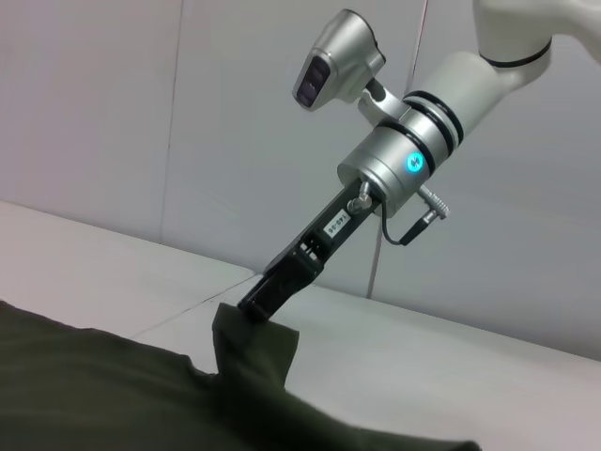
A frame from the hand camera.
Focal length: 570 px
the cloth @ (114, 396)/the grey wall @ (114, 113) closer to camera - The cloth
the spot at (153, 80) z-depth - 0.931 metres
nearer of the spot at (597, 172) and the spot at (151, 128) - The spot at (597, 172)
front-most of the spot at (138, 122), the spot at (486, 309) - The spot at (486, 309)
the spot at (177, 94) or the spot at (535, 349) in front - The spot at (535, 349)
